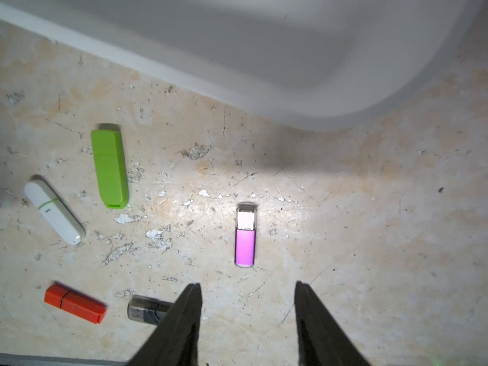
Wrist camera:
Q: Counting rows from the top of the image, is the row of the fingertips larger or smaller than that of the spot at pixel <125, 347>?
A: The row number is smaller for the fingertips.
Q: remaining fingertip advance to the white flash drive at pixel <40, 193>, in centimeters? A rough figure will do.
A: Around 8cm to go.
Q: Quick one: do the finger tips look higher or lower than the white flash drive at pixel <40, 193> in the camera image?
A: In the camera image, the finger tips appear lower than the white flash drive at pixel <40, 193>.
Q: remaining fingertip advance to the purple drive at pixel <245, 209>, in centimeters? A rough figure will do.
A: Around 8cm to go.
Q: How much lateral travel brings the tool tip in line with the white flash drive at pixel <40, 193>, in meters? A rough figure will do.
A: 0.16m to the left.
